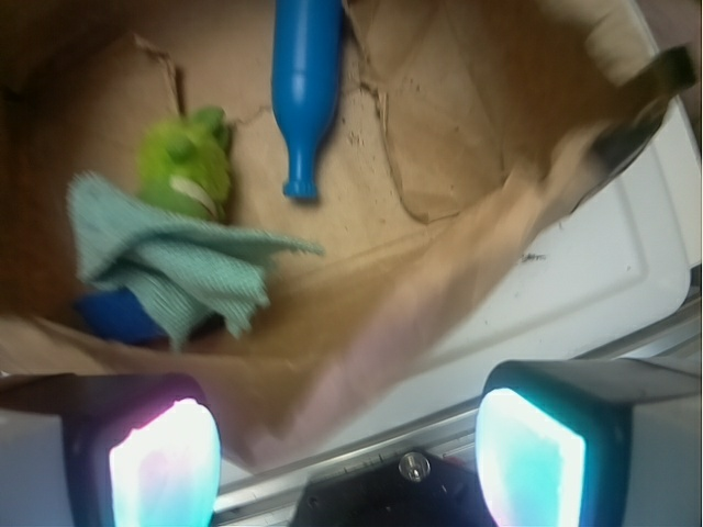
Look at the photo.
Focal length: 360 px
Prompt: I want to know how far the surface at (x=356, y=68) is from the camera. [millimetres] Reply in plain English.
Response: It's about 210 millimeters away.

Prompt: If I'm looking through this camera, how far away is the surface at (x=278, y=192), in millimetres? Reply in plain English.
Response: Approximately 211 millimeters.

Prompt: how far away is the surface at (x=667, y=254) from the camera in this shot
[millimetres] Reply in plain English.
Response: Estimated at 198 millimeters.

Prompt: Quick one: depth of the surface at (x=353, y=53), in millimetres? Reply in plain English.
Response: It's about 209 millimeters away.

Prompt: How far is the surface at (x=658, y=299) from me, looking through this camera, in millimetres? Reply in plain English.
Response: I'd estimate 197 millimeters.

Prompt: Could you work out the distance between the surface at (x=667, y=254) and the surface at (x=482, y=329), in millimetres? Reply in plain English.
Response: I'd say 122 millimeters.

Prompt: What is the depth value of the surface at (x=392, y=174), in millimetres? Reply in plain English.
Response: Looks like 210 millimeters.

